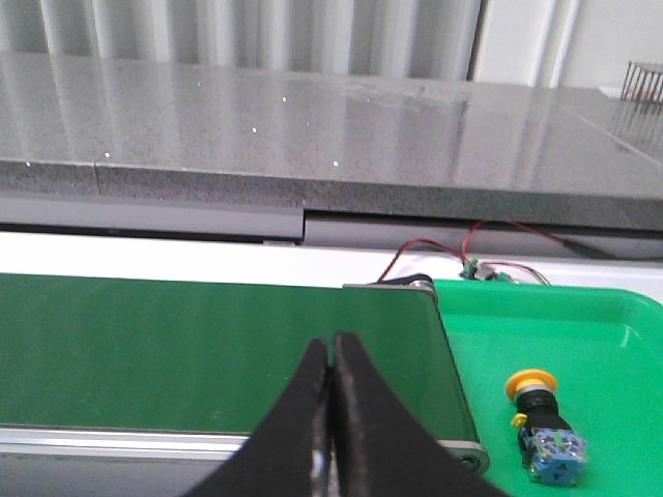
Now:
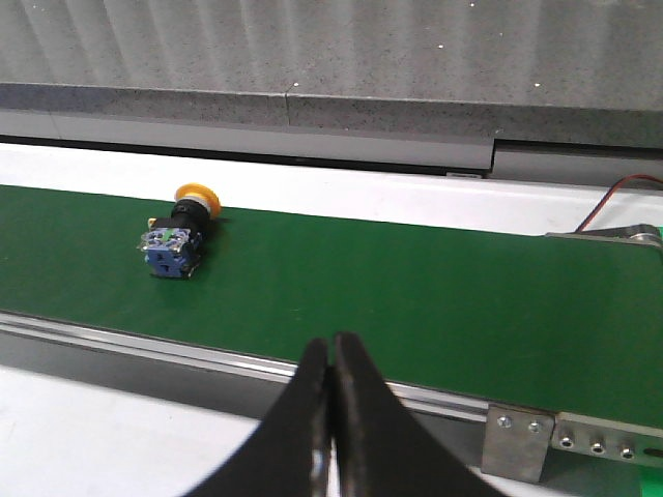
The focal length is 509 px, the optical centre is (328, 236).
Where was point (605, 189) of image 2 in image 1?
[394, 252]
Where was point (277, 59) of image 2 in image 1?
[88, 132]
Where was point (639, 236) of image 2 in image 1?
[416, 283]
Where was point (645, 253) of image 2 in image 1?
[421, 296]
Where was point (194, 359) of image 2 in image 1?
out of view
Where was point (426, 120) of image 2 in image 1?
[239, 191]
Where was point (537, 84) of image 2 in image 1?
[335, 163]
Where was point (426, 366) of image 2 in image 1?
[229, 412]
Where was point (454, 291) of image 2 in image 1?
[260, 340]
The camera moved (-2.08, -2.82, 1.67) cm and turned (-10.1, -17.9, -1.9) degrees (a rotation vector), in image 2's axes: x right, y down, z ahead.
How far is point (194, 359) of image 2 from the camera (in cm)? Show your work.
In image 1: out of view, so can't triangulate
Estimated depth ≈ 33.4 cm
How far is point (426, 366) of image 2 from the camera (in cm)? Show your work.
In image 1: (229, 412)
Lens distortion: small
With the camera's turn undone = (229, 412) rotated by (10.1, 17.9, 1.9) degrees = (387, 314)
Parallax in y = 314 − 366 = -52 px
Pixels from centre = 314 − 236 = 78 px
Depth = (focal length × move down − pixels from centre × move ahead) ÷ parallax = (509 × (-2.82) − 78 × 1.67) ÷ (-52) = (-1435.38 − 130.26) ÷ (-52) = -1565.64 ÷ (-52) = 30.1 cm
